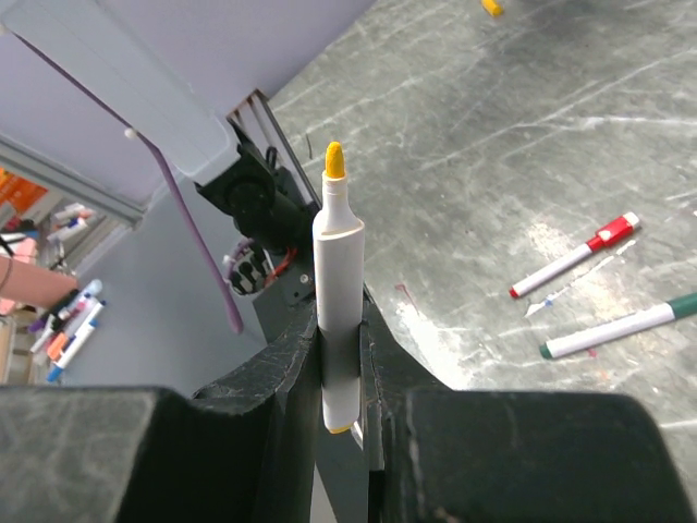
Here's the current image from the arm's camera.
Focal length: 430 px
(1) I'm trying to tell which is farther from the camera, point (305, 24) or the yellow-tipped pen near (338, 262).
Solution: Point (305, 24).
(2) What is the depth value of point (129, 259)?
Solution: 70.0 cm.
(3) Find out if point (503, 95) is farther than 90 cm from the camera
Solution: No.
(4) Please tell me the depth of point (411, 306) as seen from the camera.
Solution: 41.1 cm.
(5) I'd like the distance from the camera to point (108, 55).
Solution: 29.7 cm.
